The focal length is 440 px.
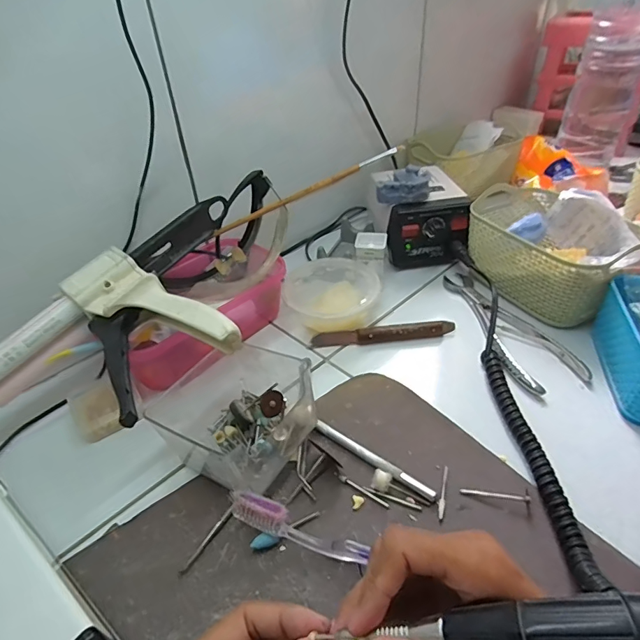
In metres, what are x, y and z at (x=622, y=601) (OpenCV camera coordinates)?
(0.114, 0.107, 0.166)

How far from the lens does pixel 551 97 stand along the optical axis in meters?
0.809

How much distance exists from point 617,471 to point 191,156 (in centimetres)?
56.4

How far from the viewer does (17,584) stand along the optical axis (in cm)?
22.3

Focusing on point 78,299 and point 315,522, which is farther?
point 78,299

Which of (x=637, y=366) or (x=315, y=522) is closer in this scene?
(x=315, y=522)

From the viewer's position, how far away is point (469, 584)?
0.194m

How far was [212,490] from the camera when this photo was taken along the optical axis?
0.329 meters

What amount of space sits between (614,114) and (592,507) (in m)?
0.612

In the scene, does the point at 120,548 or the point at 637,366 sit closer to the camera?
the point at 120,548

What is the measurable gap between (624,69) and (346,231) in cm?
45.3

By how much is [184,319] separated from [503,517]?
0.905 ft

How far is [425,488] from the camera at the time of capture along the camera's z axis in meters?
0.318

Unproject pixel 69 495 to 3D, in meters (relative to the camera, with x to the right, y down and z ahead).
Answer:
(-0.200, 0.140, 0.349)

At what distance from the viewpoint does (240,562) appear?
0.291m

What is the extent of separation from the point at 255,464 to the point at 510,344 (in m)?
0.280

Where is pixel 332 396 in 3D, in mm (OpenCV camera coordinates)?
(11, 69, 395)

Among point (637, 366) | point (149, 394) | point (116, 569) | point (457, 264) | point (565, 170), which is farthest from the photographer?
point (565, 170)

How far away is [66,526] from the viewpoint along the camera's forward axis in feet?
1.051

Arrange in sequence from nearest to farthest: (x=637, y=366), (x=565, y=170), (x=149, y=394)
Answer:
1. (x=637, y=366)
2. (x=149, y=394)
3. (x=565, y=170)

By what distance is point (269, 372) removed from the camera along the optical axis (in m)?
0.369

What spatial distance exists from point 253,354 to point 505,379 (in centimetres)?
22.5

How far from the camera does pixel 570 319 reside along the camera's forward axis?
439mm
